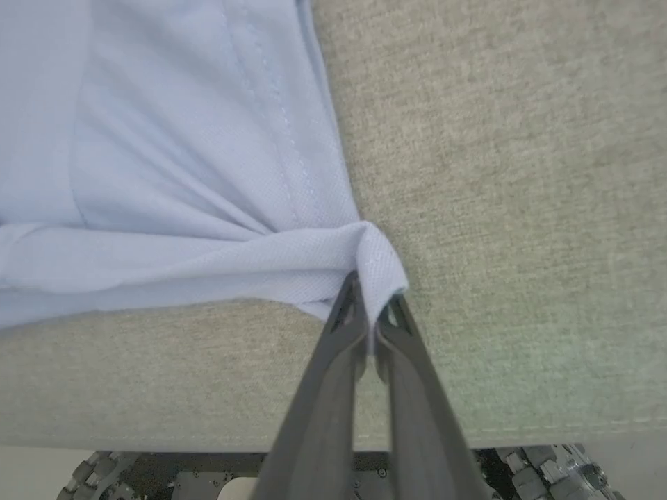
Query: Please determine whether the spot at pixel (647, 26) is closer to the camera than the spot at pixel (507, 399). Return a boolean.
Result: true
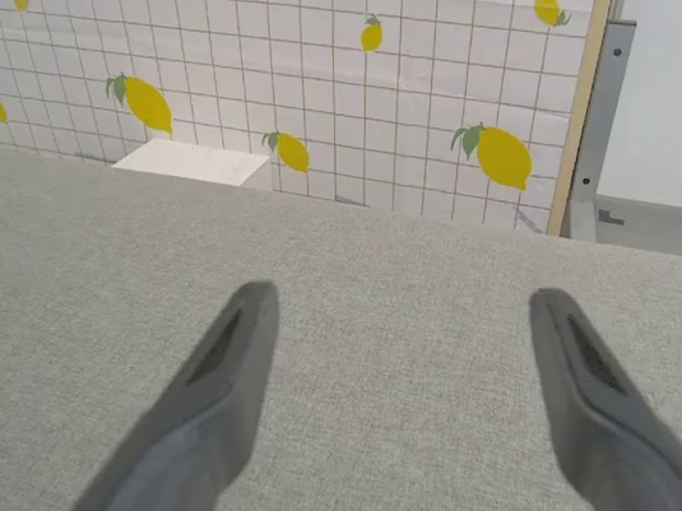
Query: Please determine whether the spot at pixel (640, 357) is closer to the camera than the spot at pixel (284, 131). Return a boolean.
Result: true
